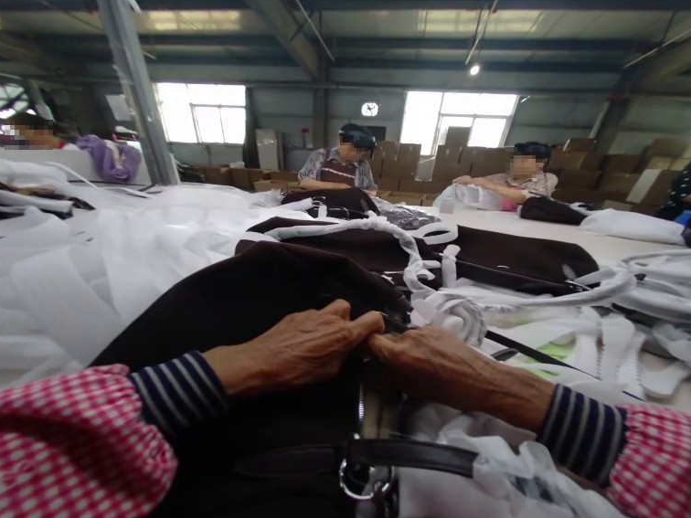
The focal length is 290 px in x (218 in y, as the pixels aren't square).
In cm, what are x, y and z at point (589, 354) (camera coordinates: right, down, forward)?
(31.6, 16.4, 34.6)

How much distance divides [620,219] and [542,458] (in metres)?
1.52

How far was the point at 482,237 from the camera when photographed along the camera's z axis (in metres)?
0.65

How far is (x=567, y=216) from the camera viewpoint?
4.060 ft

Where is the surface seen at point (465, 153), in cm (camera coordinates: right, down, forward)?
(201.4, -230.8, 463.8)

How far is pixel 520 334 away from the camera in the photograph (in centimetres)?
39.9

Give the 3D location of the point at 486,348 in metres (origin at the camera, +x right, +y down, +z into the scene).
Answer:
(0.187, 0.157, 0.362)

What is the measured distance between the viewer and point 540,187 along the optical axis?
1.52 m

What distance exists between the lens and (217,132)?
22.250ft

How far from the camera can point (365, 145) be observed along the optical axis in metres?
1.54

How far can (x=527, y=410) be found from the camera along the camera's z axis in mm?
196

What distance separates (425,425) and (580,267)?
51.1 centimetres

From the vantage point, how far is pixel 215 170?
261.62 inches

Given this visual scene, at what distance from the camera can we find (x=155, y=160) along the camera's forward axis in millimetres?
1321
